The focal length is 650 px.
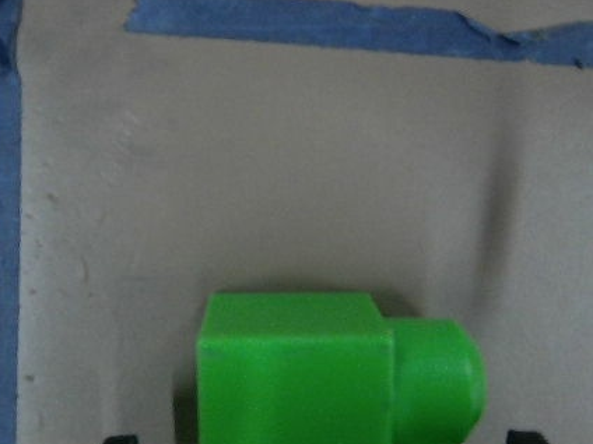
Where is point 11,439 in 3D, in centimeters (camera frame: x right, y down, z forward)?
(-7.1, 5.4, 16.0)

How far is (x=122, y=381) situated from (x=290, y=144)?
0.071 m

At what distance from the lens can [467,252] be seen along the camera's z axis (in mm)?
157

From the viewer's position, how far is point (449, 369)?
135 millimetres

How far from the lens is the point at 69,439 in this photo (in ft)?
0.527

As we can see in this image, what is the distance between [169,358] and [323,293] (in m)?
0.041

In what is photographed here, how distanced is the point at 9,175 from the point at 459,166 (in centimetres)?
10.5

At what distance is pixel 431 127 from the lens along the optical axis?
15.2 cm

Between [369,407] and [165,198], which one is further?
[165,198]

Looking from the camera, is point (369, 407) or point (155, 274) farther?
point (155, 274)

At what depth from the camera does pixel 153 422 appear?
6.34 inches

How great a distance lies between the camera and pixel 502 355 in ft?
0.532

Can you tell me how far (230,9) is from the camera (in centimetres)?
14.5

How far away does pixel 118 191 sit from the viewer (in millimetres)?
151

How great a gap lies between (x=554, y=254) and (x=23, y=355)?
0.429 ft

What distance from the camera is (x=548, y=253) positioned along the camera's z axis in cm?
15.8

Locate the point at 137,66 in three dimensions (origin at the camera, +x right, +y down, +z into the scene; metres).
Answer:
(-0.036, -0.035, 0.146)

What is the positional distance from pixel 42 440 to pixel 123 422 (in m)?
0.021

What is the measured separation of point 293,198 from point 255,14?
1.68 inches

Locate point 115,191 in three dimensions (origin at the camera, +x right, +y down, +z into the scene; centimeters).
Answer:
(-4.2, -0.7, 15.1)
